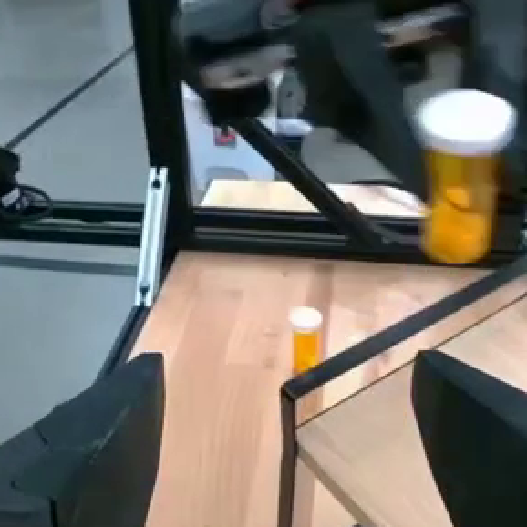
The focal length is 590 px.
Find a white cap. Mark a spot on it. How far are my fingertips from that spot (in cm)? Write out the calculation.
Where the fingertips would meet: pixel (287, 373), depth ≈ 10.9 cm
White cap: pixel (465, 115), depth ≈ 18.4 cm
Ahead = object depth - fingertip depth = 18.4 - 10.9 = 7.5 cm
Right of the fingertips ≈ 6.3 cm
Down from the fingertips ≈ -6.8 cm
Total distance = √(ahead² + right² + down²) = √(7.5² + 6.3² + (-6.8)²) = 11.9 cm
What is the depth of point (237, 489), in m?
0.43
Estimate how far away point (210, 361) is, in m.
0.54
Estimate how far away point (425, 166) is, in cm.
19.6
